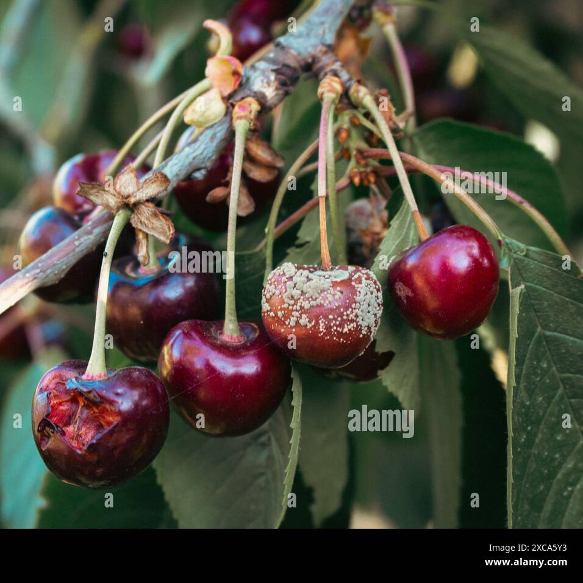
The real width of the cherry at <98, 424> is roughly 0.9 inches.
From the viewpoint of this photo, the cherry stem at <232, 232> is 7.9 inches away.
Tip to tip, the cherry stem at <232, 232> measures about 1.6 inches.
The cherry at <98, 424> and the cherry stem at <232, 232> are 1.6 inches apart.
